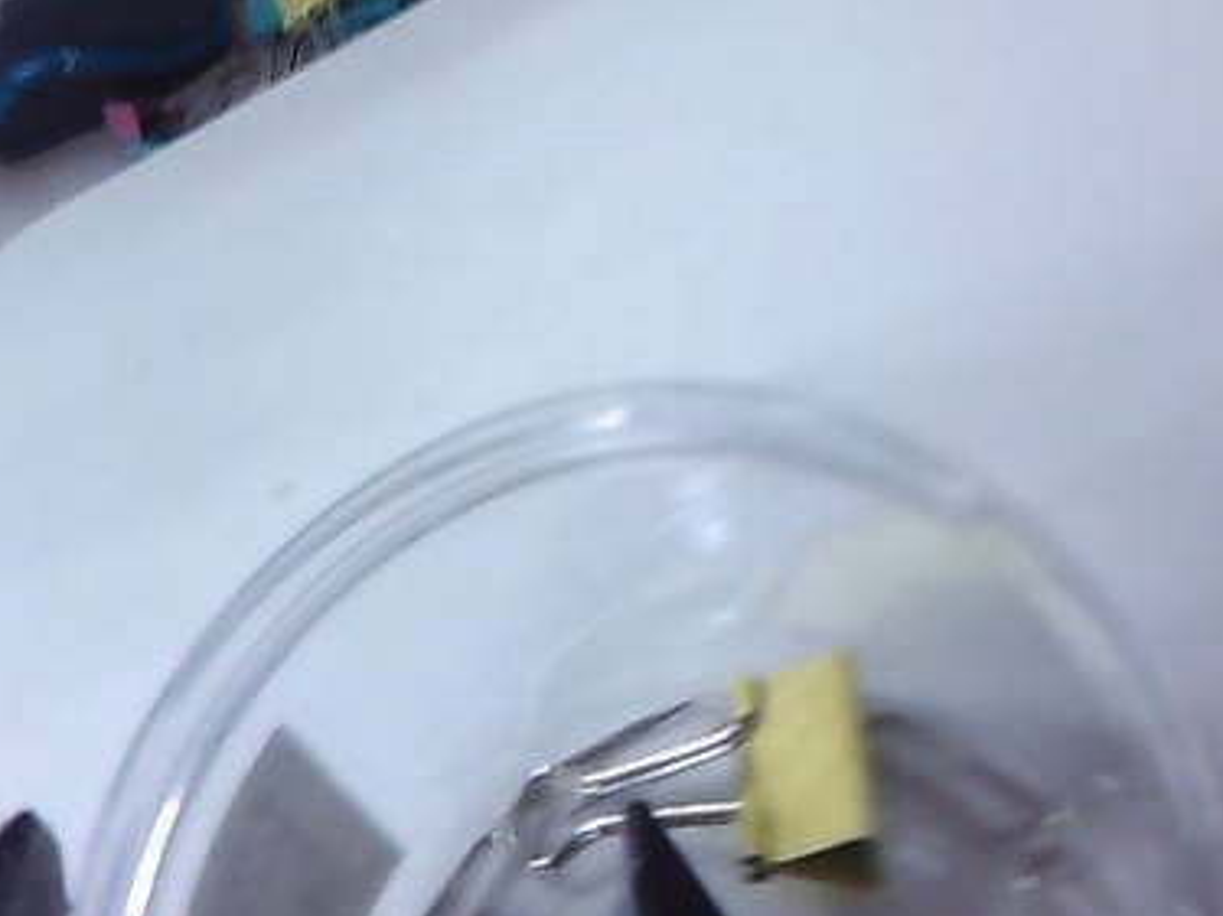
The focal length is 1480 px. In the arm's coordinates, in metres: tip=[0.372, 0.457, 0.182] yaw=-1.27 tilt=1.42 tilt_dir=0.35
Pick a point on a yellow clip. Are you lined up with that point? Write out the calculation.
Yellow clip: pixel (810, 761)
Where the gripper would land if lowered straight down: below the picture
Error right in the picture ≈ 0.021 m
Error up in the picture ≈ 0.049 m
Picture right, in the arm's axes = (cos(yaw), sin(yaw)) = (cos(-1.27), sin(-1.27)) = (0.296, -0.955)
Picture up, in the arm's axes = (-sin(yaw), cos(yaw)) = (0.955, 0.296)
Move = error right * picture right + error up * picture up = 0.021 * (0.296, -0.955) + 0.049 * (0.955, 0.296) = (0.053, -0.006) m
New position = tip + move = (0.372, 0.457) + (0.053, -0.006) = (0.425, 0.451) m
Distance to move = sqrt(0.053^2 + (-0.006)^2) = 0.053 m
Lined up (within 0.02 m)? 0.053 >= 0.02, so no
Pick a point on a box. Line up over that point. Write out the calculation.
Box: pixel (366, 516)
Where the gripper would land if lowered straight down: below the picture
Error right in the picture ≈ -0.017 m
Error up in the picture ≈ 0.057 m
Picture right, in the arm's axes = (cos(yaw), sin(yaw)) = (cos(-1.27), sin(-1.27)) = (0.296, -0.955)
Picture up, in the arm's axes = (-sin(yaw), cos(yaw)) = (0.955, 0.296)
Move = error right * picture right + error up * picture up = -0.017 * (0.296, -0.955) + 0.057 * (0.955, 0.296) = (0.049, 0.033) m
New position = tip + move = (0.372, 0.457) + (0.049, 0.033) = (0.421, 0.490) m
Distance to move = sqrt(0.049^2 + 0.033^2) = 0.059 m
Lined up already (within 0.02 m)? 0.059 >= 0.02, so no
